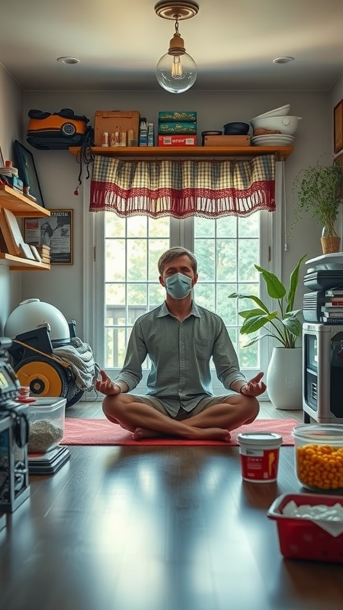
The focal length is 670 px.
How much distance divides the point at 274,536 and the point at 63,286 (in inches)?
171

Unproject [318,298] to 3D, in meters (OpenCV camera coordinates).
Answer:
(0.92, -0.04, 4.24)

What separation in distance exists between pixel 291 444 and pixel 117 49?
10.0 ft

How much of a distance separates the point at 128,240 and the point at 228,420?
111 inches

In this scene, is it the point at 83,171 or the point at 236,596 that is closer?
the point at 236,596

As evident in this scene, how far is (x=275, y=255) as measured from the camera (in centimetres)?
560

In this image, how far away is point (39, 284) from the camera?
18.5 ft

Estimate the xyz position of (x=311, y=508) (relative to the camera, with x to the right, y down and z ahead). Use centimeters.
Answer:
(30, 44, 145)

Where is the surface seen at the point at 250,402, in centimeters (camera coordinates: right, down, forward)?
(36, 45, 311)

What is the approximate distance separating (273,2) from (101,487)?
3.10 meters

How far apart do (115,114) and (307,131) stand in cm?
160

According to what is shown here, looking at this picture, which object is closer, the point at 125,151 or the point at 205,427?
the point at 205,427

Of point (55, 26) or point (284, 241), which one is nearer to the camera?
point (55, 26)

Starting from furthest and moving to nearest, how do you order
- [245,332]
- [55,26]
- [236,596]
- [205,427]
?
[245,332] → [55,26] → [205,427] → [236,596]

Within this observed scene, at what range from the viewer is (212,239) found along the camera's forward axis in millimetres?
5643

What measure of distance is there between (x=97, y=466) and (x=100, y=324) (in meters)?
3.36

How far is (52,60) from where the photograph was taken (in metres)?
4.93

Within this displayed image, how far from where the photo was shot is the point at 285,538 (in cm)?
136

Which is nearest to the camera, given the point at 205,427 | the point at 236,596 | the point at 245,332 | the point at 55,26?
the point at 236,596

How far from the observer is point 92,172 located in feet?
18.2

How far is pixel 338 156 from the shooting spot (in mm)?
5357

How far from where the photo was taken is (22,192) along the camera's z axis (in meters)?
4.70

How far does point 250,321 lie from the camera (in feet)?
16.9
